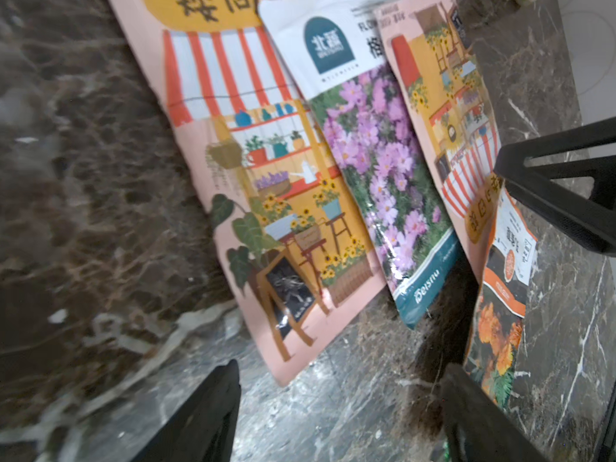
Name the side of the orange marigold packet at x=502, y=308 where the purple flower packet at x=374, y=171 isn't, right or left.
Right.

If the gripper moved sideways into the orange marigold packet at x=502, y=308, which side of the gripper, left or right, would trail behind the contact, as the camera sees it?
Left.

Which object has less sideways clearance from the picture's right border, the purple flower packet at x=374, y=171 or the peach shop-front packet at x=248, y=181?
The purple flower packet.

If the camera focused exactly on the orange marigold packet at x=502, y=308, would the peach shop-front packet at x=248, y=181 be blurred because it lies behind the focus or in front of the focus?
In front of the focus.

